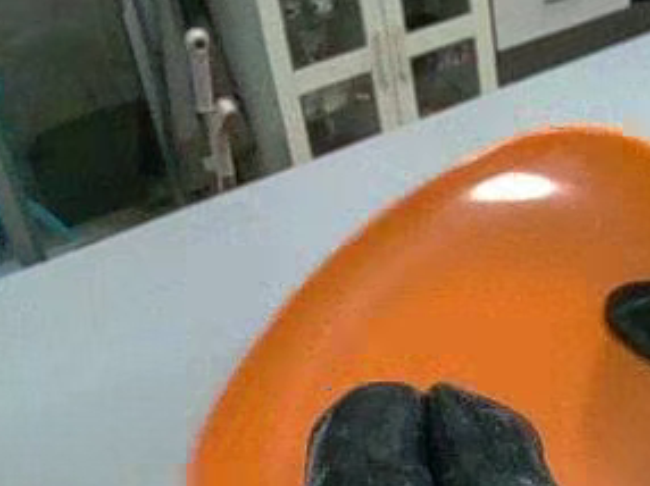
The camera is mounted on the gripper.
Input: Is the spot at (389, 348) in excess of 53 centimeters from the lens?
Output: no
Input: Along the viewing direction, how far away is the spot at (539, 387) (centimetres)? Number only.
Output: 29.3
Input: Check whether the distance from the camera to the spot at (226, 480) exceeds 24 centimeters.
Output: yes
Input: Estimate the true distance between the spot at (539, 387) and the spot at (389, 348). (in centimetres) Number only.
Output: 6.3
